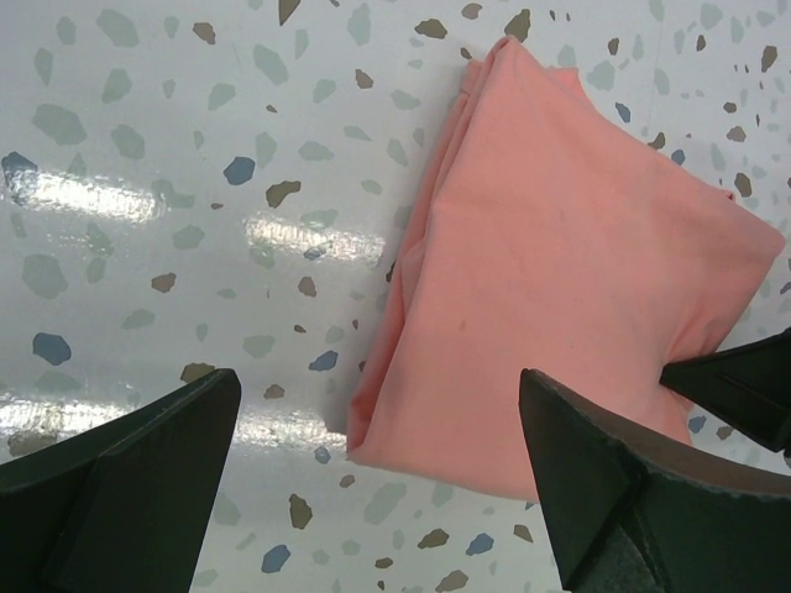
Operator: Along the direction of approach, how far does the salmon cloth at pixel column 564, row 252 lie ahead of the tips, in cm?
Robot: 11.9
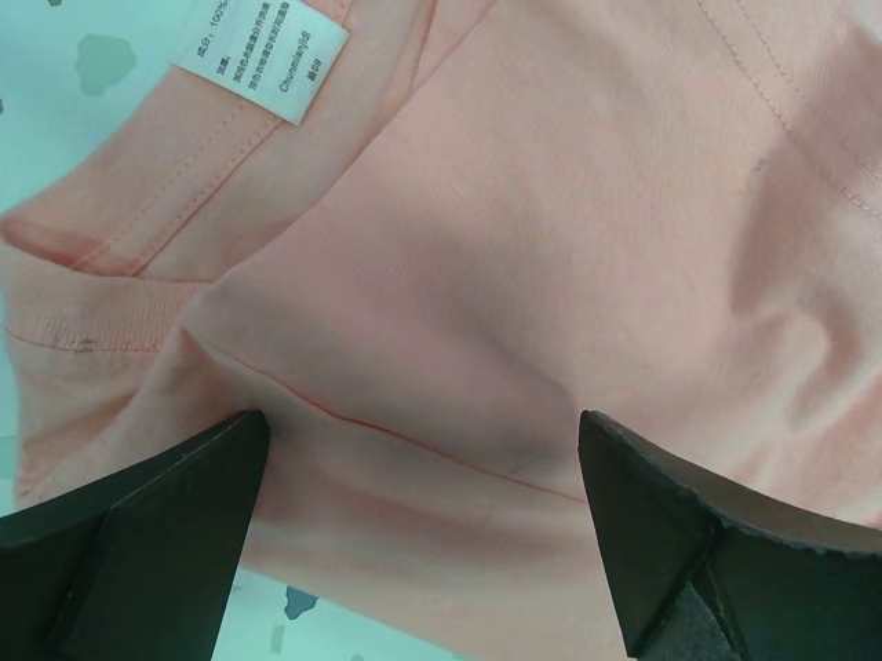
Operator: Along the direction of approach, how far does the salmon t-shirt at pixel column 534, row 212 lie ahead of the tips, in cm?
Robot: 4.4
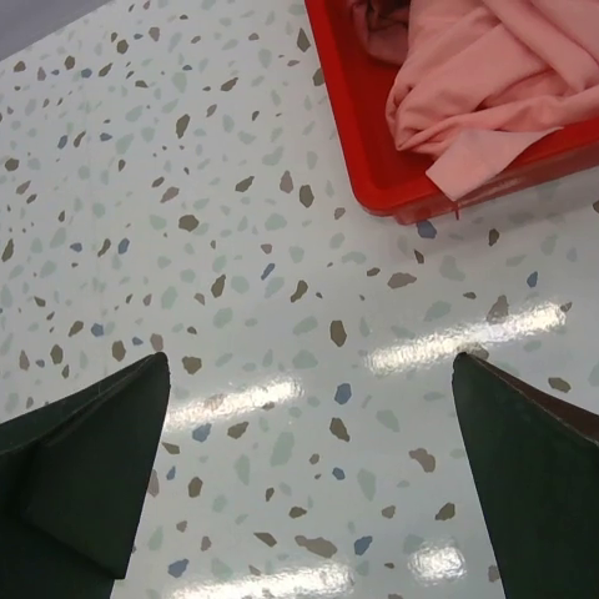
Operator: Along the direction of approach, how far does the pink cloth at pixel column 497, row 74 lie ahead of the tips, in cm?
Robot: 23.3
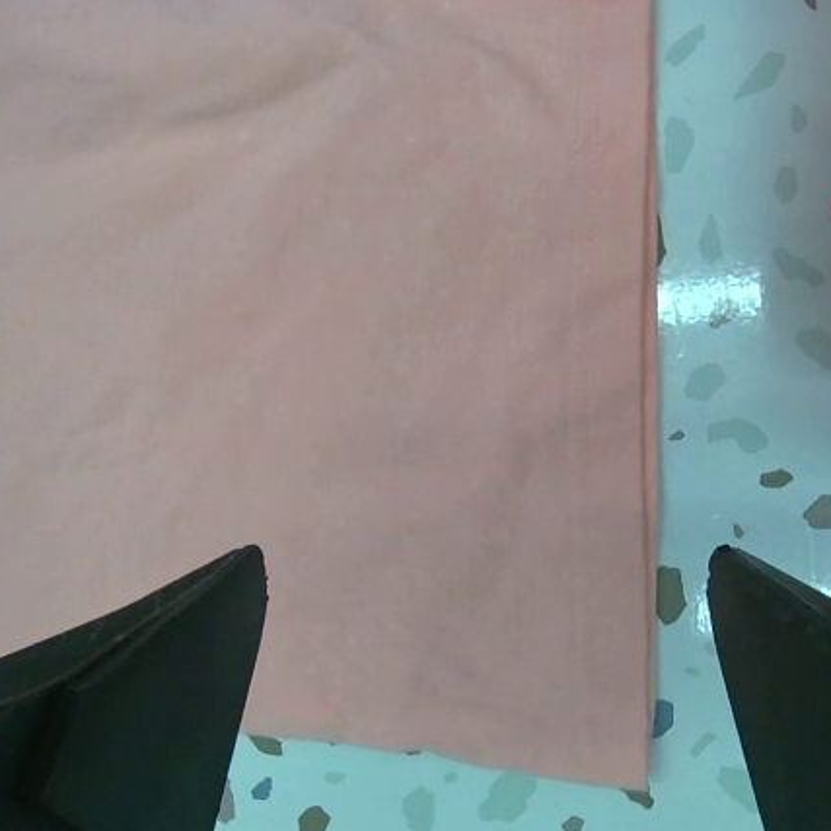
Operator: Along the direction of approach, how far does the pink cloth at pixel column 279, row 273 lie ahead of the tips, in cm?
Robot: 15.0
